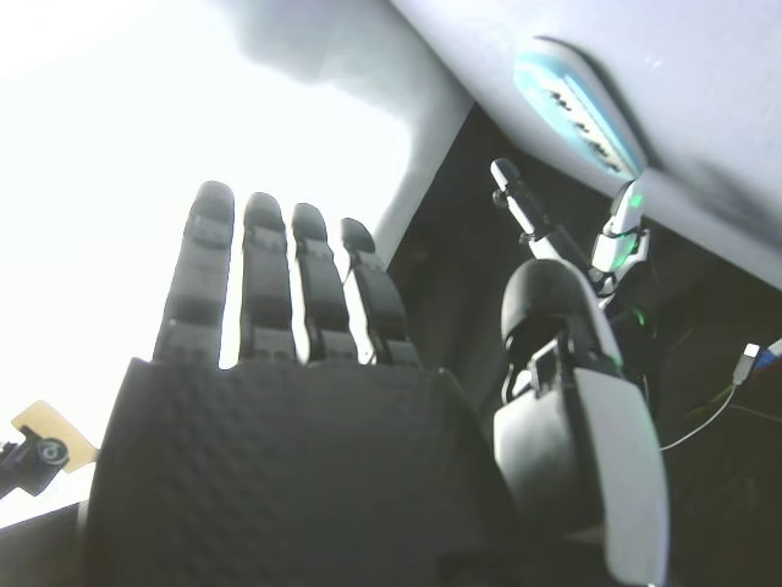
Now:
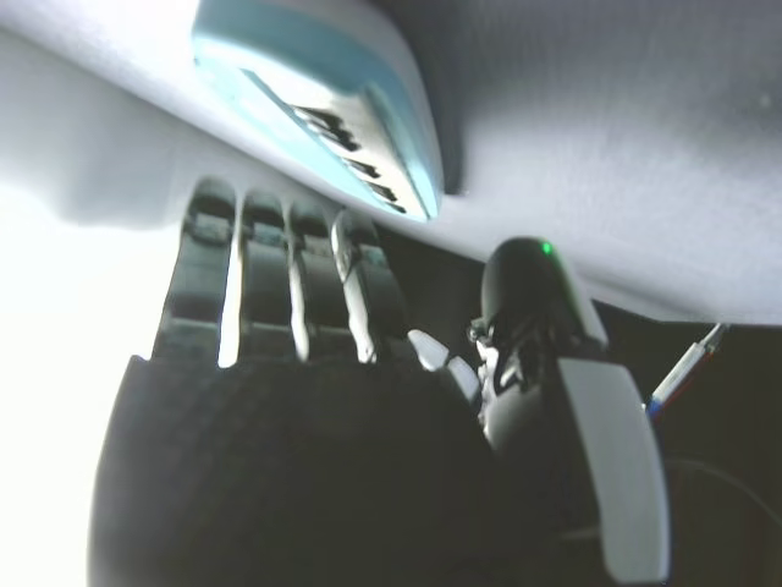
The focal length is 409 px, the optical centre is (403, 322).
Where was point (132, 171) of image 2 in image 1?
[311, 29]
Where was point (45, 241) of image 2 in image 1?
[230, 79]
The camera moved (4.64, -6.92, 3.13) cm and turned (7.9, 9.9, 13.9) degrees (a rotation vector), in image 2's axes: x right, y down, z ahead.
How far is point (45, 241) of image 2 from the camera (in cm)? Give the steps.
Match in image 1: (230, 79)
Lens distortion: too large to triangulate
Depth ~ 43.5 cm
